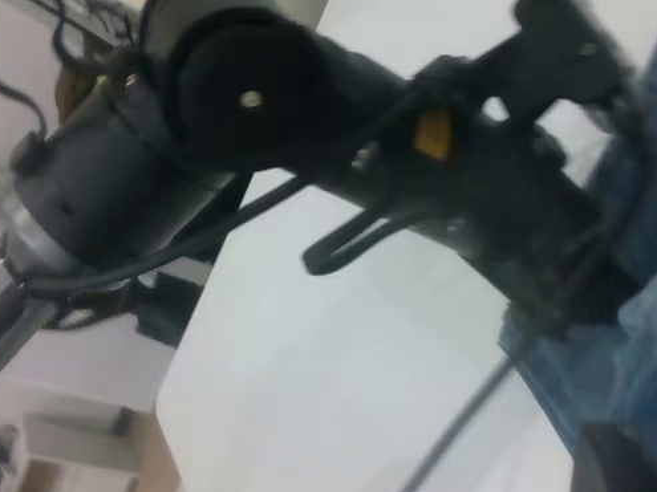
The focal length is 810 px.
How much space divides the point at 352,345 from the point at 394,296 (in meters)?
0.057

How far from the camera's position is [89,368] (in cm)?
367.2

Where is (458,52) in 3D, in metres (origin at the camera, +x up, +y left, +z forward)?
(0.153, -0.103, 0.639)

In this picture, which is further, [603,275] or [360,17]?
[360,17]

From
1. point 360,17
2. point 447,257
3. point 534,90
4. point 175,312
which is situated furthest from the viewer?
point 175,312

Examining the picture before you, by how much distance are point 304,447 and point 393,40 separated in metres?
0.373

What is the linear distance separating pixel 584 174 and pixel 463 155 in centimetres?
17.0

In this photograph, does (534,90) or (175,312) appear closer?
(534,90)

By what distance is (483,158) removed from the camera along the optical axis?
33.2 cm

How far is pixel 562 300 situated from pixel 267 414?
0.392 meters

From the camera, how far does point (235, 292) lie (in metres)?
0.865

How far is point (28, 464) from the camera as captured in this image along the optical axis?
331.4cm

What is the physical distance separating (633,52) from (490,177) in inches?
7.53

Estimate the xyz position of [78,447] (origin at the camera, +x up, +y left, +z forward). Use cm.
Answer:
(-86.7, 106.8, 350.9)

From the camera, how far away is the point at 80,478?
3.289 metres

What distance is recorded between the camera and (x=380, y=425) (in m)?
0.555

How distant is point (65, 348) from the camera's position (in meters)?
3.599

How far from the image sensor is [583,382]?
39.8cm

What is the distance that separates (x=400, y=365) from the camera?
0.559 m

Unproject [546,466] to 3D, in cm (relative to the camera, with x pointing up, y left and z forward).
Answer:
(-11.5, -11.3, 41.7)

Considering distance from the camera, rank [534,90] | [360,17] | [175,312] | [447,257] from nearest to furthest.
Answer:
[534,90] < [447,257] < [360,17] < [175,312]

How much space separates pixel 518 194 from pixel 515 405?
0.518 ft
